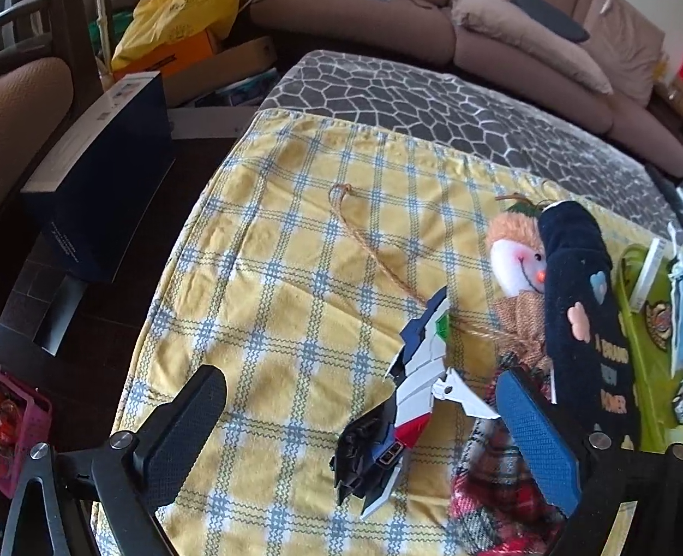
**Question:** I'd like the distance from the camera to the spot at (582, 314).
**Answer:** around 135 mm

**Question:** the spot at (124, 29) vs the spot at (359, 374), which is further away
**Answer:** the spot at (124, 29)

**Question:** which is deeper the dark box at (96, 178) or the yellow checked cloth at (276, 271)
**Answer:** the dark box

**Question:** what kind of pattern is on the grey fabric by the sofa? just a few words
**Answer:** white cracked-stone style lines

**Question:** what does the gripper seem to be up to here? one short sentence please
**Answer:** it seems to be reaching for the items laid out on the cloth.

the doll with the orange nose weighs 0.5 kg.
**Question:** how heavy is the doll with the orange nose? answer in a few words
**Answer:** 0.5 kg

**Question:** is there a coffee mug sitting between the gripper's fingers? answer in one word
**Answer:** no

